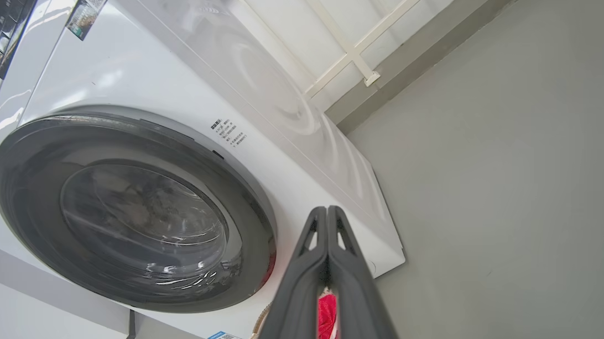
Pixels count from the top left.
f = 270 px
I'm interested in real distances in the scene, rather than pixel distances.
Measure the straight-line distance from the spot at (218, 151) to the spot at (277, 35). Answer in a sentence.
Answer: The real-world distance between the spot at (218, 151) and the spot at (277, 35) is approximately 105.1 cm.
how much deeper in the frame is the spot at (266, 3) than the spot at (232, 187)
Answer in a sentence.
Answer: Subtracting the depth of the spot at (232, 187) from that of the spot at (266, 3) gives 80.5 cm.
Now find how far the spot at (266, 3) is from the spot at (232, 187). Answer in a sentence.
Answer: In the real scene, the spot at (232, 187) and the spot at (266, 3) are separated by 110.1 cm, point to point.
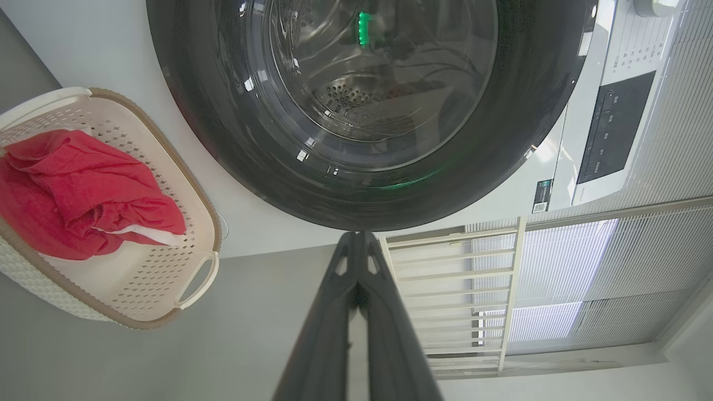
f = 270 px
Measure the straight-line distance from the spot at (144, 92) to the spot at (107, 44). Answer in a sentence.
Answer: The real-world distance between the spot at (144, 92) and the spot at (107, 44) is approximately 7.9 cm.
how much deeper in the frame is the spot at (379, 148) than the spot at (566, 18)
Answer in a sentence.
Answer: Subtracting the depth of the spot at (566, 18) from that of the spot at (379, 148) gives 18.1 cm.
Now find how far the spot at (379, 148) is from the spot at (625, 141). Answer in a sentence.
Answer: In the real scene, the spot at (625, 141) and the spot at (379, 148) are separated by 33.9 cm, point to point.
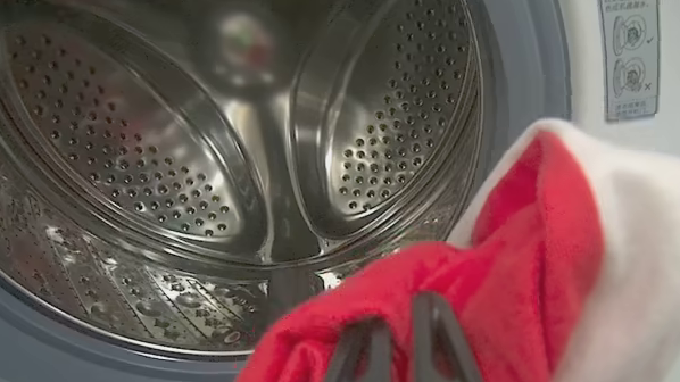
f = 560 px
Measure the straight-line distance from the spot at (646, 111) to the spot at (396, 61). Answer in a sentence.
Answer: The real-world distance between the spot at (646, 111) and the spot at (396, 61) is approximately 34.0 cm.
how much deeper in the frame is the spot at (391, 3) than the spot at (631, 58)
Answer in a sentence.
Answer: Subtracting the depth of the spot at (631, 58) from that of the spot at (391, 3) gives 30.8 cm.
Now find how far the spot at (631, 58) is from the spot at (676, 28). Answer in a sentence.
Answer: In the real scene, the spot at (676, 28) and the spot at (631, 58) are separated by 2.1 cm, point to point.
